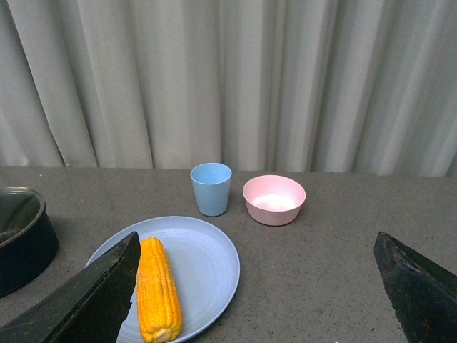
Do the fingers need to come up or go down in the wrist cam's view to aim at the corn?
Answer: down
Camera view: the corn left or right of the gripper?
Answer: left
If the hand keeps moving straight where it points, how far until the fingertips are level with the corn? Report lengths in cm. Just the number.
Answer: 13.1
